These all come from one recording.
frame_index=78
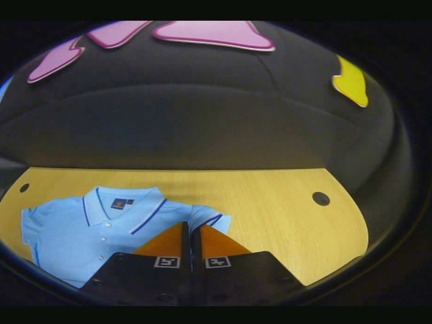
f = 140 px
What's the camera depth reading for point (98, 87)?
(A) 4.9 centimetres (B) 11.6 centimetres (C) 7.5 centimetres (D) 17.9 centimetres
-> (B)
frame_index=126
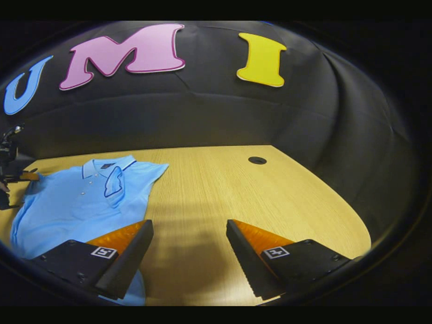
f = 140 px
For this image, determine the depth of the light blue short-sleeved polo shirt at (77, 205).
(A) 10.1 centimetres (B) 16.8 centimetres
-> (B)
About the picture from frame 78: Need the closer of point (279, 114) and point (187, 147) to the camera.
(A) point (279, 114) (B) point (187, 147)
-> (A)
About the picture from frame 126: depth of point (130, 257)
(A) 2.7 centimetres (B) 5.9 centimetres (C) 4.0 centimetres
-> (B)
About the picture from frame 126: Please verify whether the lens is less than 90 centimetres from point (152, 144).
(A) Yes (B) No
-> (A)
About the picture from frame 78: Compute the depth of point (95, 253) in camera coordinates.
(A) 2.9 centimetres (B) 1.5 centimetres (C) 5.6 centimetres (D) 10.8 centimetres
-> (D)
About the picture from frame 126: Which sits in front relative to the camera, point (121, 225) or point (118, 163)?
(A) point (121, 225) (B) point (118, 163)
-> (A)
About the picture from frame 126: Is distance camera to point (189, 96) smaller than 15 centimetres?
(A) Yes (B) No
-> (B)
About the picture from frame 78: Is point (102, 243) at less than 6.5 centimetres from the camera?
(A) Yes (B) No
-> (B)
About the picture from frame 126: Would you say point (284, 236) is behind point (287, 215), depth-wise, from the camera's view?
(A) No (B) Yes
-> (A)
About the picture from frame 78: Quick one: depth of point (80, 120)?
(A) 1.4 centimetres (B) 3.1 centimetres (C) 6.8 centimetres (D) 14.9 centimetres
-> (D)
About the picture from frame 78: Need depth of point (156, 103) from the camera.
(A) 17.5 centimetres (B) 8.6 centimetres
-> (A)
